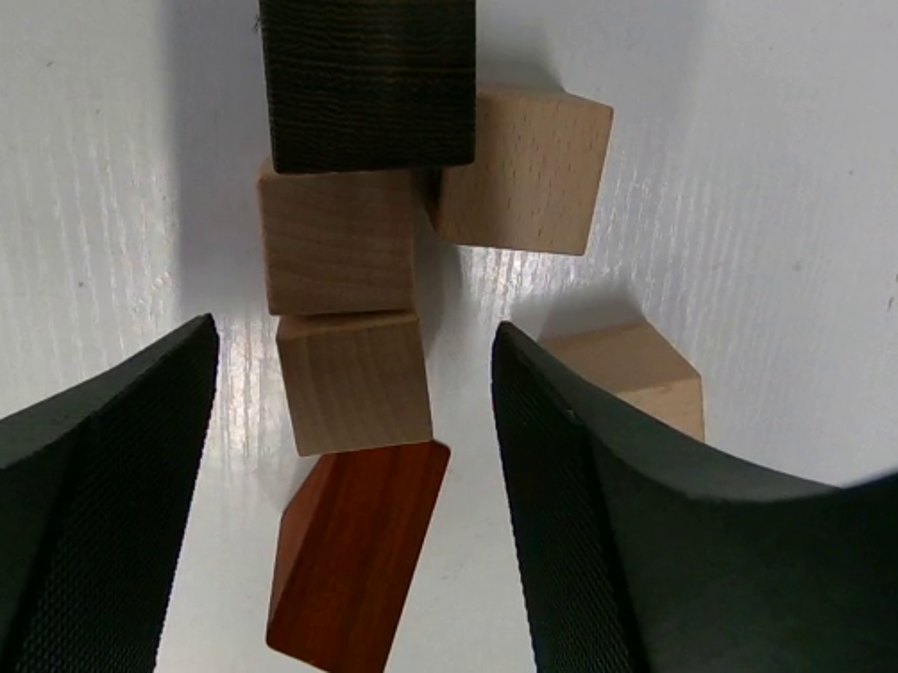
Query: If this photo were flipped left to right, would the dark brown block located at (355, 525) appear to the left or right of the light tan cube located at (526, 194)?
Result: Right.
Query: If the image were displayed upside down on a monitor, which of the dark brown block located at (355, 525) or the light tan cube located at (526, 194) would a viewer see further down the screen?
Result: The light tan cube.
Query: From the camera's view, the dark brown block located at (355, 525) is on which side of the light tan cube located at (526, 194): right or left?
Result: Left.
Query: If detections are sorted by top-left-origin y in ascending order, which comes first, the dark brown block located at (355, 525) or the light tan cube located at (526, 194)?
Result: The light tan cube.
